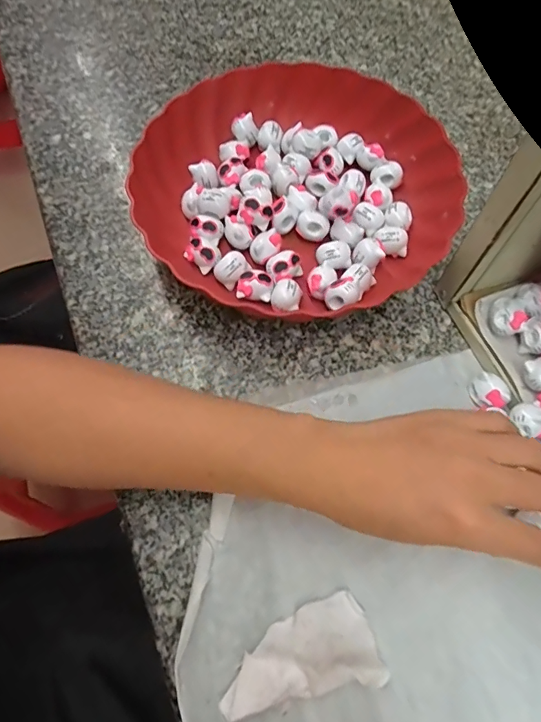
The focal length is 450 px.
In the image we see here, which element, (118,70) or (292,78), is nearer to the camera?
(292,78)

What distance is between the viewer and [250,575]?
0.865 ft

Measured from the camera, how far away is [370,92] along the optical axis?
0.378 m

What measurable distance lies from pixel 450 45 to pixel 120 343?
0.473 metres

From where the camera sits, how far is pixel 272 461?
0.219 meters

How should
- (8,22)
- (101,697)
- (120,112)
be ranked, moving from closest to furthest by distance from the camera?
1. (101,697)
2. (120,112)
3. (8,22)

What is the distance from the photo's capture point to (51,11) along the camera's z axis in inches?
20.35

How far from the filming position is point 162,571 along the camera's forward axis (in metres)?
0.265

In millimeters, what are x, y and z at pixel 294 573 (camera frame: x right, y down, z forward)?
(14, 124, 263)

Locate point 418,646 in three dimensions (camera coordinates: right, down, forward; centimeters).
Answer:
(8.1, 15.6, 24.5)

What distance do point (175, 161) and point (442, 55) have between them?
32.5 centimetres

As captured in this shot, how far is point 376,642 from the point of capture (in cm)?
24.4

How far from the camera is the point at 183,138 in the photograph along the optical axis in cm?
37.4

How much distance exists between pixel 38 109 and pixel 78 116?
0.142 feet

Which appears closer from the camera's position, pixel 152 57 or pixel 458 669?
pixel 458 669

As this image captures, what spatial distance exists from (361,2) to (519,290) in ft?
1.403

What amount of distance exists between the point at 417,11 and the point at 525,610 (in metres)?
0.597

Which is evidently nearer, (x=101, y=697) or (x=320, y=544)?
(x=320, y=544)

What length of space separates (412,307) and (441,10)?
0.410 metres

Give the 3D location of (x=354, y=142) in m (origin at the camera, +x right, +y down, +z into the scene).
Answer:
(0.072, -0.188, 0.386)

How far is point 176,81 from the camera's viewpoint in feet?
1.515

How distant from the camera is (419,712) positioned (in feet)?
0.763

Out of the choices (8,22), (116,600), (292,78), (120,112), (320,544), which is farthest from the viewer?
(8,22)
